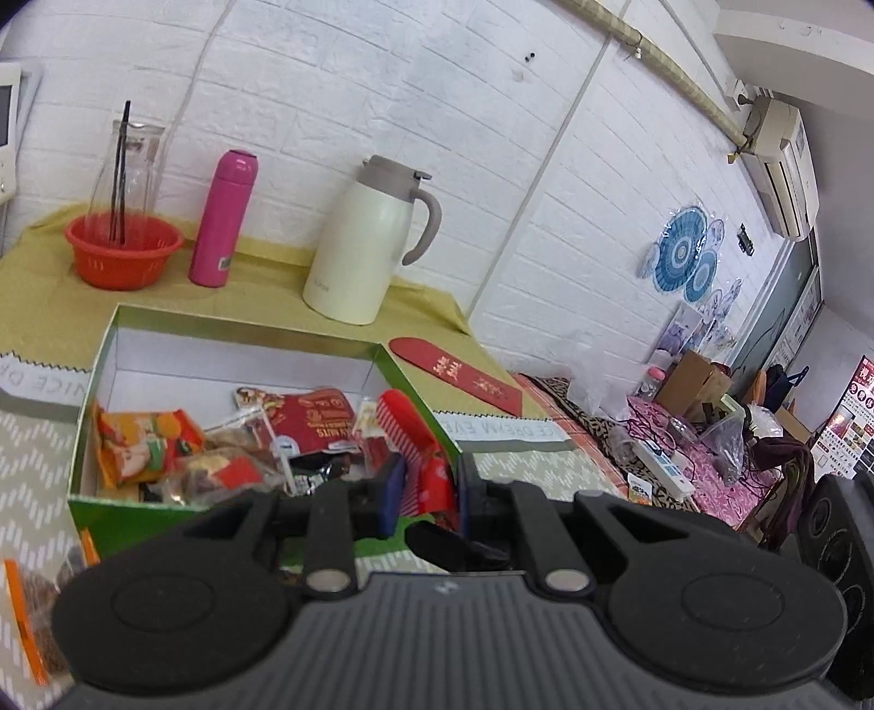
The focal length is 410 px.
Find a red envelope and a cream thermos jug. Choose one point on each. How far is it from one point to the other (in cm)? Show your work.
Red envelope: at (459, 374), depth ~ 64.0 cm
Cream thermos jug: at (372, 246), depth ~ 58.3 cm
Offset across the image ~ 23.3 cm
Depth offset = 64.0 - 58.3 = 5.7 cm
Total distance = sqrt(offset across the image**2 + depth offset**2) = sqrt(23.3**2 + 5.7**2) = 24.0 cm
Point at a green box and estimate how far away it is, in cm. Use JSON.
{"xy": [137, 514], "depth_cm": 14.6}
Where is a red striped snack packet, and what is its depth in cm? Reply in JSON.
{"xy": [407, 426], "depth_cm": 16.2}
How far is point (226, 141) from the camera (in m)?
0.487
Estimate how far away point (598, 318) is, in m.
1.128
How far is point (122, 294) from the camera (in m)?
0.385
